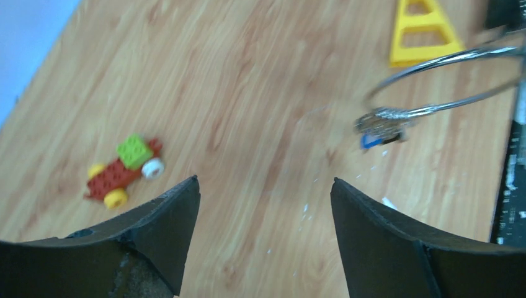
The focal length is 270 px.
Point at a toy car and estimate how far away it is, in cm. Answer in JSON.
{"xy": [138, 161], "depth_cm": 34.0}
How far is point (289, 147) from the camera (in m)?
0.365
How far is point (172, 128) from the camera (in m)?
0.391
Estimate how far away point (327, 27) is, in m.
0.409
